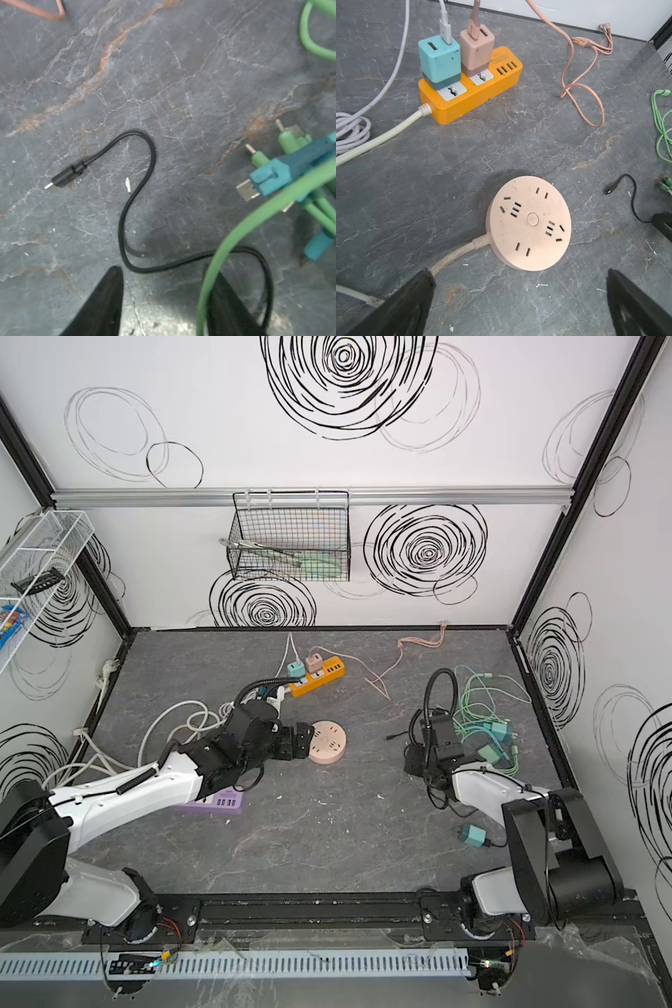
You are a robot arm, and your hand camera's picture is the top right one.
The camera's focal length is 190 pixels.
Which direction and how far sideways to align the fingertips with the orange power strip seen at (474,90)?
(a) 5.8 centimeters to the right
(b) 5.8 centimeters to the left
b
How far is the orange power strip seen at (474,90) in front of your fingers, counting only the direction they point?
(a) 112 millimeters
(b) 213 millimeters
b
